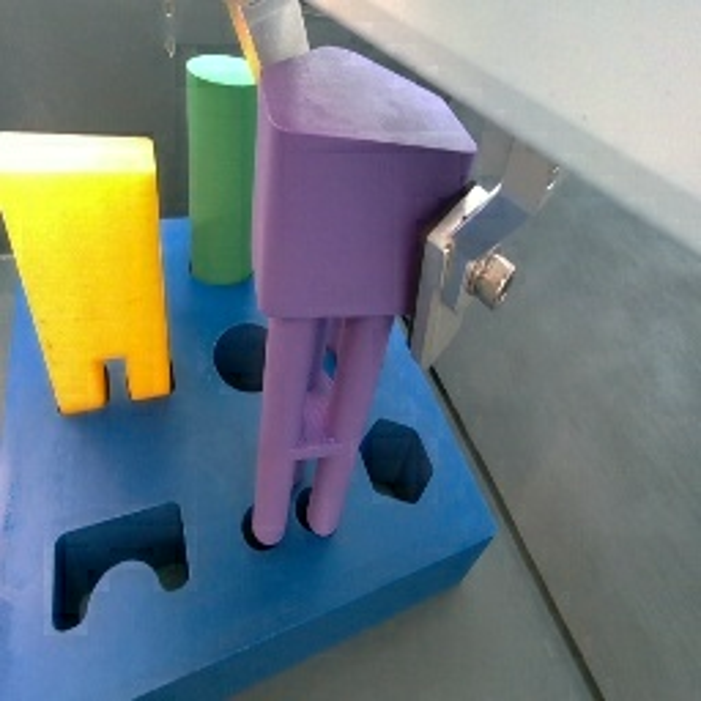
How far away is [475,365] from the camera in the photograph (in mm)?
337

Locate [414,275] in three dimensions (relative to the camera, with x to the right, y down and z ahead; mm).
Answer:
(22, -17, 131)

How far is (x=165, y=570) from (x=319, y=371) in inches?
4.76

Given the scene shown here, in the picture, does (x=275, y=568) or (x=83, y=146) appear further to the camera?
(x=275, y=568)

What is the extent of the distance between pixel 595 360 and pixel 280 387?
239 mm

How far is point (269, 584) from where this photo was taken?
19.0cm

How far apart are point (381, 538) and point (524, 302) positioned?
7.56 inches

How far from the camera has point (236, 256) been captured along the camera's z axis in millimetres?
278

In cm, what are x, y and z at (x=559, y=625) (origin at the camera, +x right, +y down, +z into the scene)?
(13.5, 12.9, 26.4)

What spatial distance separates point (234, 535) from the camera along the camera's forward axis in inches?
7.81

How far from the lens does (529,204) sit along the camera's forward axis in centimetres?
9.5

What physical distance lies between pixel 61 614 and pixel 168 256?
0.174 metres

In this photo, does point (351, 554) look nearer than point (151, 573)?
No

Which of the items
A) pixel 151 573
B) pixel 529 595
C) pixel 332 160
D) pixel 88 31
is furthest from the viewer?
pixel 88 31

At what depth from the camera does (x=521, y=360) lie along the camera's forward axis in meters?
0.317

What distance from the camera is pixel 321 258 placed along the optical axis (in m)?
0.122

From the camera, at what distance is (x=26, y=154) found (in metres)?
0.150

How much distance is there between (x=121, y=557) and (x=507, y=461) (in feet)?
0.806

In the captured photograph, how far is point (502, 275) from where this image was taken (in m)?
0.111

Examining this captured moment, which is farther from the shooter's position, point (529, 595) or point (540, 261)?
point (540, 261)

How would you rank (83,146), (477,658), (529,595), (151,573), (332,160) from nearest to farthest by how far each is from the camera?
(332,160), (83,146), (151,573), (477,658), (529,595)

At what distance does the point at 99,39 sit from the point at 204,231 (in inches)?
5.58

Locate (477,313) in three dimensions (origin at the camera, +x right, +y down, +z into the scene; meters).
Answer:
(0.110, -0.022, 0.347)
